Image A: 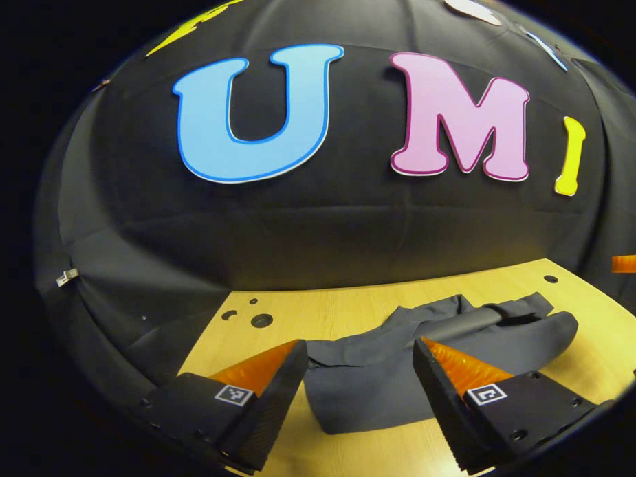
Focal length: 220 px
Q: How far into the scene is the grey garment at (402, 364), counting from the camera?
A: Approximately 28.6 centimeters.
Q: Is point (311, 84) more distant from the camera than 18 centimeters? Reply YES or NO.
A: YES.
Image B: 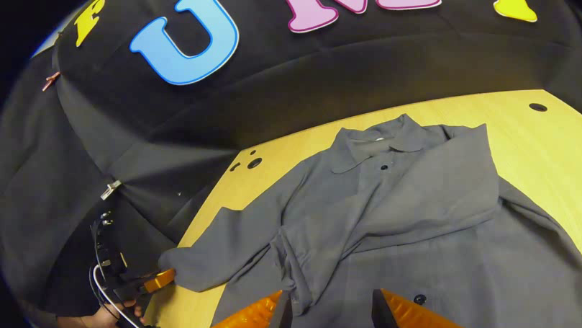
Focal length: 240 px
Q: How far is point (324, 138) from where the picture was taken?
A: Approximately 63.2 centimeters.
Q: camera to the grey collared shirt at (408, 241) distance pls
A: Approximately 25.1 centimeters.
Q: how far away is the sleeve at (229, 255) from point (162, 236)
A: Approximately 63.1 centimeters.
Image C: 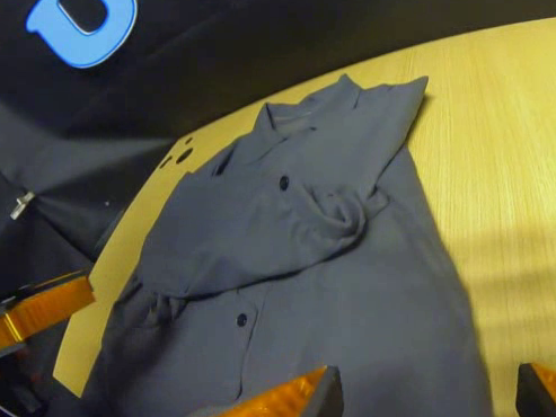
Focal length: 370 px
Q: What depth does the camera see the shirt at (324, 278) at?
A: Approximately 29.8 centimeters.
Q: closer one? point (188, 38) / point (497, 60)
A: Point (497, 60).
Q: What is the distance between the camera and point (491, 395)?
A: Approximately 15.3 centimeters.
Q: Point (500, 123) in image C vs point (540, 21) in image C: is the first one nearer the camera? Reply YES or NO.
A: YES.
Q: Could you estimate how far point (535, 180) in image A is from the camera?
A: Approximately 32.8 centimeters.
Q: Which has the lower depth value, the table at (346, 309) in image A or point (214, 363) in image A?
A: Point (214, 363) in image A.
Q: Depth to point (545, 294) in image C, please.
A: Approximately 17.1 centimeters.
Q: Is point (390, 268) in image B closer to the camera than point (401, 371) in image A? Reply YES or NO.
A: YES.
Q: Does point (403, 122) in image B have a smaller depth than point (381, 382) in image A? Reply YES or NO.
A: NO.
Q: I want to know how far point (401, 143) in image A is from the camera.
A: Approximately 34.3 centimeters.
